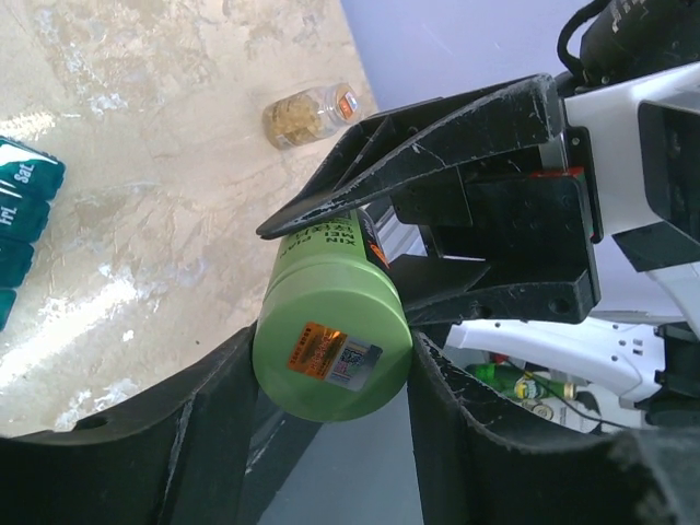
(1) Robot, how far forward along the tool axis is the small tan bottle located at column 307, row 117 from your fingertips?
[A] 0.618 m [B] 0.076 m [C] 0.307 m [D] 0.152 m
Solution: [C]
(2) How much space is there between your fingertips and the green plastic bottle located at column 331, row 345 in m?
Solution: 0.021 m
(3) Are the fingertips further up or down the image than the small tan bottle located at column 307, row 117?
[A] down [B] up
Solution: [A]
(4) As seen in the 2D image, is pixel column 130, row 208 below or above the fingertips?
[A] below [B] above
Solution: [B]
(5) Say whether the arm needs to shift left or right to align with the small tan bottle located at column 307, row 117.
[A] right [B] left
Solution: [B]
